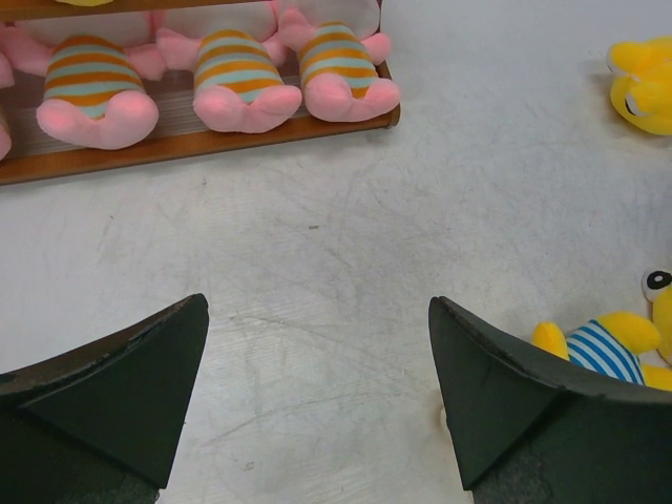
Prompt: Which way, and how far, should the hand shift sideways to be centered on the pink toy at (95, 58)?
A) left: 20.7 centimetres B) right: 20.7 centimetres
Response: A

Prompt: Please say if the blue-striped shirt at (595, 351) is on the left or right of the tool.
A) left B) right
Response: B

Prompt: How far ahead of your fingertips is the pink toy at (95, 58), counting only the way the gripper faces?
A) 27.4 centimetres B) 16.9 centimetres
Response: A

